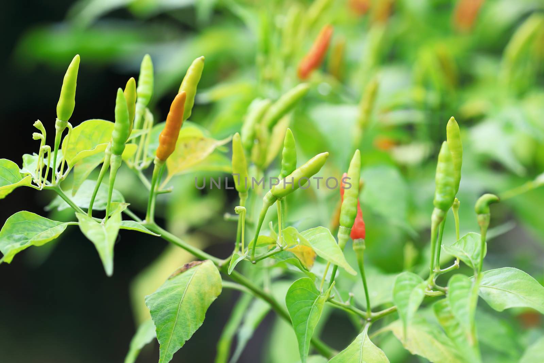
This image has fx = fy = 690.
Determine the distance from the plant stem located at (240,280) to the unripe green chili located at (441,197). Answer in millimeters. -> 102
In the real world, how wide is the unripe green chili located at (441,197)? Answer in millimeters. -> 7
Check whether the green chili pepper located at (286,191) measures more than 20 millimeters from side to side. -> No
How long is the green chili pepper located at (286,191), measured along its longest visible side? Answer in millimeters. -> 49
How wide is the plant stem located at (240,280), for grasping purposes? Answer in millimeters. -> 4
